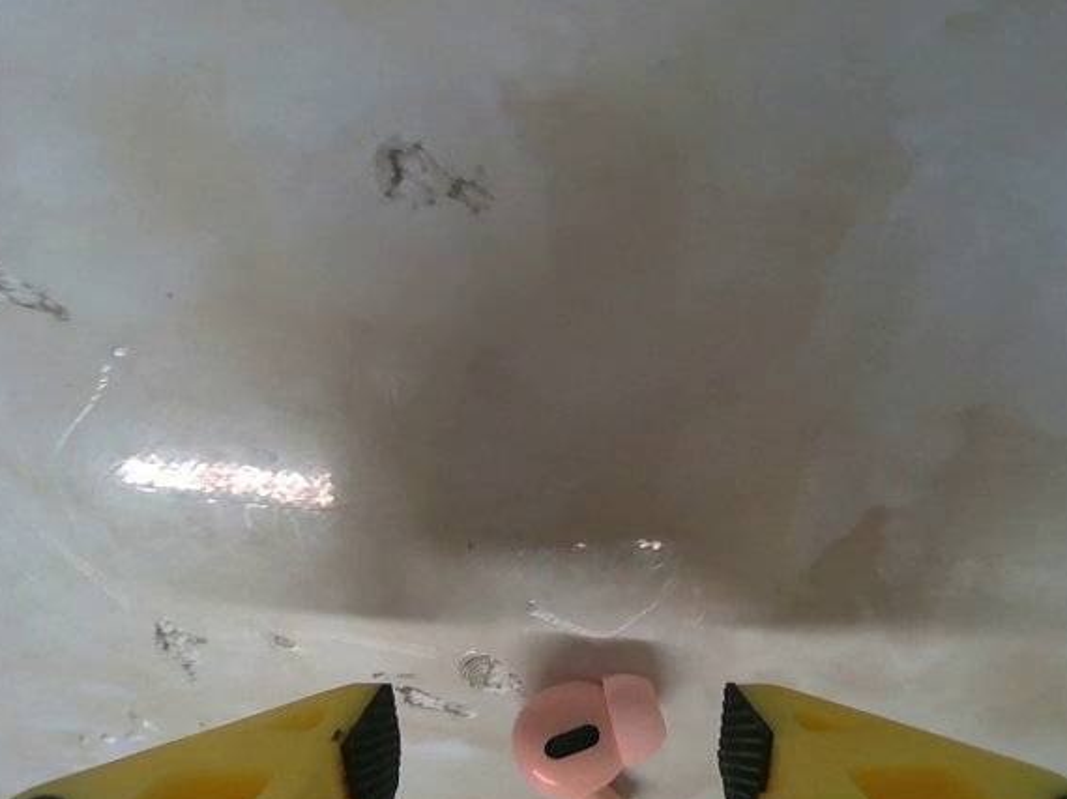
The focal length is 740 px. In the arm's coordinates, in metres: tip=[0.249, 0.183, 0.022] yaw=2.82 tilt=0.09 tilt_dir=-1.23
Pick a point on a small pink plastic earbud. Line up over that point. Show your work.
Small pink plastic earbud: at (583, 728)
Going straight down, the gripper lands at: (566, 644)
Gap right in the image: about 0.003 m
Gap up in the image: about -0.008 m
Image right, in the arm's axes = (cos(yaw), sin(yaw)) = (cos(2.82), sin(2.82)) = (-0.949, 0.316)
Image up, in the arm's axes = (-sin(yaw), cos(yaw)) = (-0.316, -0.949)
Move = gap right * image right + gap up * image up = 0.003 * (-0.949, 0.316) + (-0.008) * (-0.316, -0.949) = (0.000, 0.009) m
New position = tip + move = (0.249, 0.183) + (0.000, 0.009) = (0.249, 0.192) m
Length of the move = sqrt(0.000^2 + 0.009^2) = 0.009 m
Lined up to begin with (within 0.02 m)? 0.009 < 0.02, so yes
